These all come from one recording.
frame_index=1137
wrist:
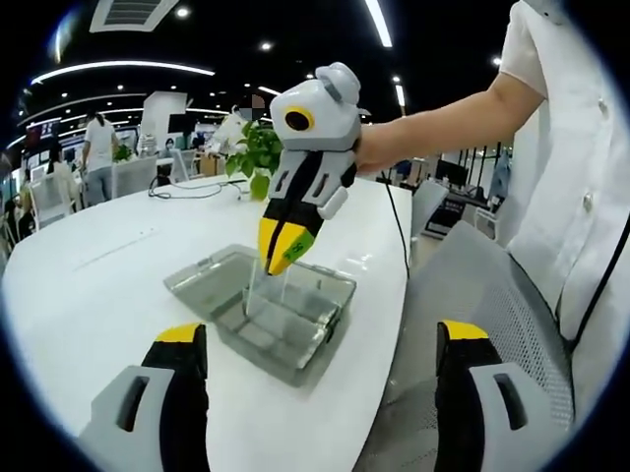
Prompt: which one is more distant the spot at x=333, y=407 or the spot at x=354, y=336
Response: The spot at x=354, y=336

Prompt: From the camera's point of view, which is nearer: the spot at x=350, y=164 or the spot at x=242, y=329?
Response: The spot at x=350, y=164

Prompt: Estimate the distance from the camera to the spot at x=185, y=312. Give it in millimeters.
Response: 229 mm

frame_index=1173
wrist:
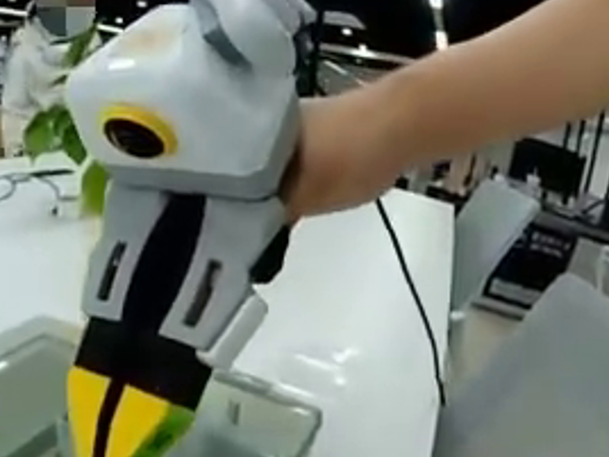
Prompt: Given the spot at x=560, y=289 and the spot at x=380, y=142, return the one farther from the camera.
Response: The spot at x=560, y=289

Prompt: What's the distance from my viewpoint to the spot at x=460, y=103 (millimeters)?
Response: 223 mm

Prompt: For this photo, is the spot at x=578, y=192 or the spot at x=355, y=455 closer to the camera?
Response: The spot at x=355, y=455

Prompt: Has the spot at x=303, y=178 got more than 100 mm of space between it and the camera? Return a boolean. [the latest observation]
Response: True

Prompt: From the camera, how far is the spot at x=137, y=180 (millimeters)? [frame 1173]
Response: 191 mm

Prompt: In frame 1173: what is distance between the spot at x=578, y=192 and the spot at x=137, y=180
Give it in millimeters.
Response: 3535 mm

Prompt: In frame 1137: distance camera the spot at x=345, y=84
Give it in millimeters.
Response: 141 mm

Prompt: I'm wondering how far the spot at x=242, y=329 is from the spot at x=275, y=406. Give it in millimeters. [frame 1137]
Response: 110 mm

